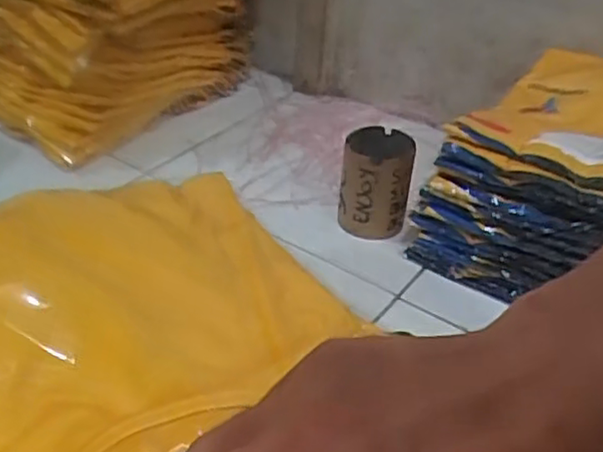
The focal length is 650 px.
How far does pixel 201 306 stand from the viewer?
0.348 m

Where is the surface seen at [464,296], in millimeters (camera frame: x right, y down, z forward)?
(184, 80, 743)

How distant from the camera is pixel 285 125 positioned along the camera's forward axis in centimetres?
104.1

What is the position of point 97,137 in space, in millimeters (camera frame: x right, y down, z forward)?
(-289, -126, 919)

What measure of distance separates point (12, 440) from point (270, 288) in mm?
154

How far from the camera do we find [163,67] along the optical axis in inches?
38.15

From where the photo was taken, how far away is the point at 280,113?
1.073m

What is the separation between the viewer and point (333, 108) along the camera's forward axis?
1.110 m

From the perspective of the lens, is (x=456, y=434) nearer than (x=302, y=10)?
Yes

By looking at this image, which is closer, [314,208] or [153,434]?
[153,434]

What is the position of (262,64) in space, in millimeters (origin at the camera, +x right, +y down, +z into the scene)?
(-72, -298, 1202)

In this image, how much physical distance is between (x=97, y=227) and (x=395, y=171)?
44.2 cm

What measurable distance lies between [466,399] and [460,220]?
0.543 m

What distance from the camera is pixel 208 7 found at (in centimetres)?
102.4

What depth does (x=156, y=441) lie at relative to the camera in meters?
0.251

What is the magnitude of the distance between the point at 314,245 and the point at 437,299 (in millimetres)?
170

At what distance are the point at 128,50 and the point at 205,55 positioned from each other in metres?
0.180

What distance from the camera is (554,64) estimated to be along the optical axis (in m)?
0.819

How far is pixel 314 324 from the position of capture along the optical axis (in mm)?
343

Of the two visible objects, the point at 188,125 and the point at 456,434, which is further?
the point at 188,125

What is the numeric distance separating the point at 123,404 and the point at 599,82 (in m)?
0.726

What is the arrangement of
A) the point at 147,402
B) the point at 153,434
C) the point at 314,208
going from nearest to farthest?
the point at 153,434
the point at 147,402
the point at 314,208

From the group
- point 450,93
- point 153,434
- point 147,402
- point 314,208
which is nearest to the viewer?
point 153,434
